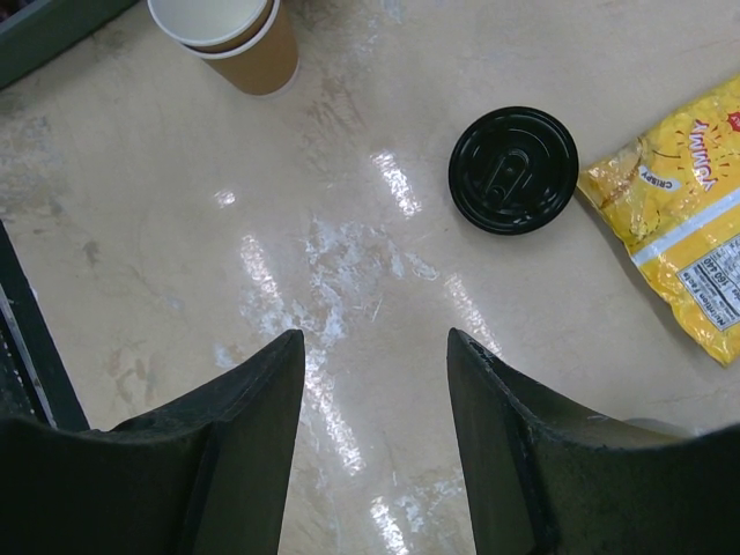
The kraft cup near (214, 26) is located 28.7 cm from the end effector's fingertips.
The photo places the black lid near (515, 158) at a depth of 33.5 cm.
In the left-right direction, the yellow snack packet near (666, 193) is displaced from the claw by 21.2 cm to the right.
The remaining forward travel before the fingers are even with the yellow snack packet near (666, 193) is 18.1 cm.
